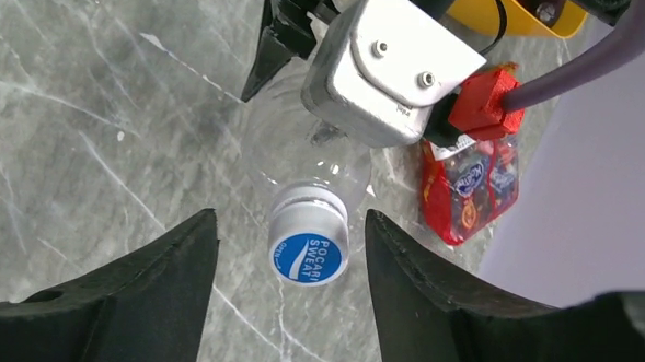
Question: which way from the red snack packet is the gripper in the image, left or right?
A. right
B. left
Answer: B

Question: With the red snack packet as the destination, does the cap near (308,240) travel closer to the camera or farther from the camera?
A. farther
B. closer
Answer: A

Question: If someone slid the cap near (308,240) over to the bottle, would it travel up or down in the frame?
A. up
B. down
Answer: A

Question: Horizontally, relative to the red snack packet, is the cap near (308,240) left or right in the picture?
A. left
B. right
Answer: A

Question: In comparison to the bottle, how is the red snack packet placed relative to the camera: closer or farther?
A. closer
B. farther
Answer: B

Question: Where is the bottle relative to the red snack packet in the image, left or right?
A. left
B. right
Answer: A

